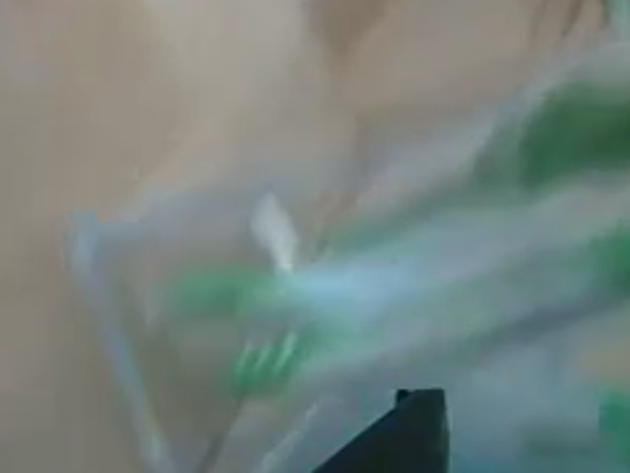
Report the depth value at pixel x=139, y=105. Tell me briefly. Along the camera's viewing axis, pixel x=139, y=105 is 0.162 metres out.
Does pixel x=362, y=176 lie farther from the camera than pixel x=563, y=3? no
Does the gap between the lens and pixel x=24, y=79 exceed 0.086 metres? yes
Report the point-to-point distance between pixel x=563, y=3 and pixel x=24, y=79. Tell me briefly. A string stretched from pixel x=563, y=3 to pixel x=24, y=79 would measure 0.263 metres.
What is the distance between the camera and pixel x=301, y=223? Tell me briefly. The distance between the lens and pixel x=301, y=223 is 0.191 metres.
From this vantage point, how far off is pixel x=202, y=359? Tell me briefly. Along the camera's viewing axis, pixel x=202, y=359 is 0.162 metres out.
